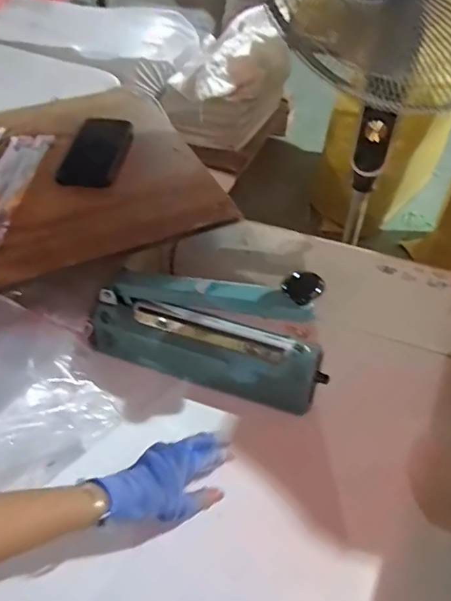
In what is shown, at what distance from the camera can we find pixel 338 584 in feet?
1.71

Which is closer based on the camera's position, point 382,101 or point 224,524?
point 224,524

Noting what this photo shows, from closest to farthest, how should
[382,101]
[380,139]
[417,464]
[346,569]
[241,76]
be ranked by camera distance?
[346,569] < [417,464] < [382,101] < [380,139] < [241,76]

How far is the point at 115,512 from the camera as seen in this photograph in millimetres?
471

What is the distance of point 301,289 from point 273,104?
4.903ft

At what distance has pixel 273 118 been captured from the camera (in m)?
1.90

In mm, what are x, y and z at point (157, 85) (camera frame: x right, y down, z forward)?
(-232, -726, 1723)

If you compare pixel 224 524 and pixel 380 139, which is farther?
pixel 380 139

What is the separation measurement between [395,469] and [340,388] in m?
0.12

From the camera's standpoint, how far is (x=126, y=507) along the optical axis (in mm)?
478

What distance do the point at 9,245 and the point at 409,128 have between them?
118.2cm

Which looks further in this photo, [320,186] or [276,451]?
[320,186]

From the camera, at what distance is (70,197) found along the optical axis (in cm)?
68.5

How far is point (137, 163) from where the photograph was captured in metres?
0.74

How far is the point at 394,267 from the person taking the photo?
0.64 m

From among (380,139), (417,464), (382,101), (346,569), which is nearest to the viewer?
(346,569)

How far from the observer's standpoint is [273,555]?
1.793ft

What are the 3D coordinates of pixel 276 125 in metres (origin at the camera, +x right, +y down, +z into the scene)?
(0.197, -0.669, 1.940)

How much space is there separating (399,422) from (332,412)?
0.09 meters

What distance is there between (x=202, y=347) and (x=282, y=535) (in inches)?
9.73

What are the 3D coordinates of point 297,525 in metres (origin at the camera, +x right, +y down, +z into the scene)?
(0.086, 0.266, 0.574)

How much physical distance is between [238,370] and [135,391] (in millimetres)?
145

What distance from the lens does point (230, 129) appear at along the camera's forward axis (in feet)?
5.29
